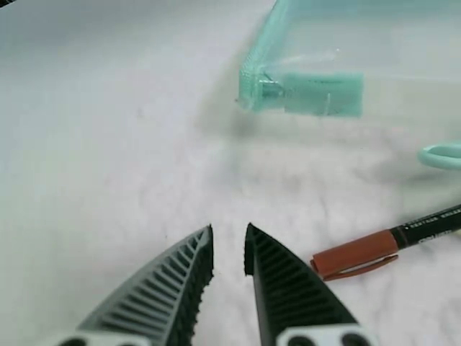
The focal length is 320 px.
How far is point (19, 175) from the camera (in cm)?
23.7
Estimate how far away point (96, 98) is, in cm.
25.1
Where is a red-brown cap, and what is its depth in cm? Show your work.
Location: (356, 257)
Edges: (349, 242), (360, 273)
Size in pixels = √((360 - 349)² + (273 - 242)²) = 33 px
True size ≈ 1.6 cm
Distance = focal length · true size / size in pixels = 320 · 1.6 / 33 = 15.5 cm
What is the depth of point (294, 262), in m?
0.11
